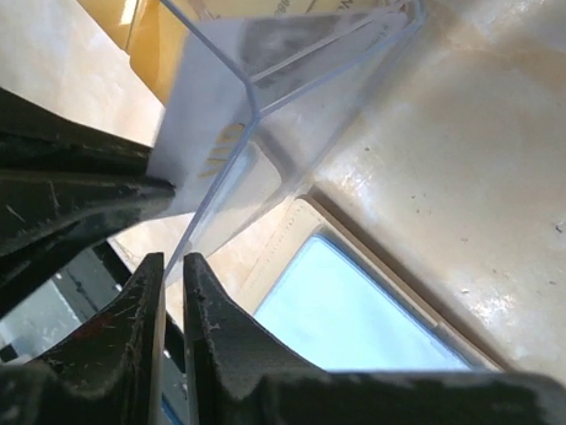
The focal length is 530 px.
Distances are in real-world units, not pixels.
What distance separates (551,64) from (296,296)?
0.391ft

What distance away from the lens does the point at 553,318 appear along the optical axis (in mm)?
151

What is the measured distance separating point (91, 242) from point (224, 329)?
0.045 m

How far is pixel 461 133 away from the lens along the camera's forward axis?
0.141 metres

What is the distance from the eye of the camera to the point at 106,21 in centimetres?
19.8

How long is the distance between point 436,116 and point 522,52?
0.084 feet

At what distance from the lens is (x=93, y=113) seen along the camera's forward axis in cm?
26.3

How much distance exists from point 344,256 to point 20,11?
22.0 cm

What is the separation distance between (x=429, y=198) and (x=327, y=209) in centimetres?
3.8

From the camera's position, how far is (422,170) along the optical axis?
15.3 centimetres

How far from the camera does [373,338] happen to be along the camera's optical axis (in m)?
0.190

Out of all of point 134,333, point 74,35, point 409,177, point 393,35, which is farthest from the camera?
point 74,35

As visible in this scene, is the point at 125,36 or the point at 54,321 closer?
the point at 125,36

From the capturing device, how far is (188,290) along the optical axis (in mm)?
111

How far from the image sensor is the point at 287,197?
191mm

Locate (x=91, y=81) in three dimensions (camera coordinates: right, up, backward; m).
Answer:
(-0.095, 0.065, -0.249)

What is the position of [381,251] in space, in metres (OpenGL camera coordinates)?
(0.030, -0.012, -0.179)

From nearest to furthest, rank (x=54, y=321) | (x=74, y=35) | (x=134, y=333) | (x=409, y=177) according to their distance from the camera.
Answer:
(x=134, y=333) → (x=409, y=177) → (x=74, y=35) → (x=54, y=321)

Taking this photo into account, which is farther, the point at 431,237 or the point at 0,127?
the point at 431,237

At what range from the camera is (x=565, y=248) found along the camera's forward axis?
0.140 metres

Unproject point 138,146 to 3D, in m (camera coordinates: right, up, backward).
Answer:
(-0.040, 0.018, -0.142)

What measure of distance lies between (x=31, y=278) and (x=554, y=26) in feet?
0.393

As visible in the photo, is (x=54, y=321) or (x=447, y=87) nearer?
(x=447, y=87)
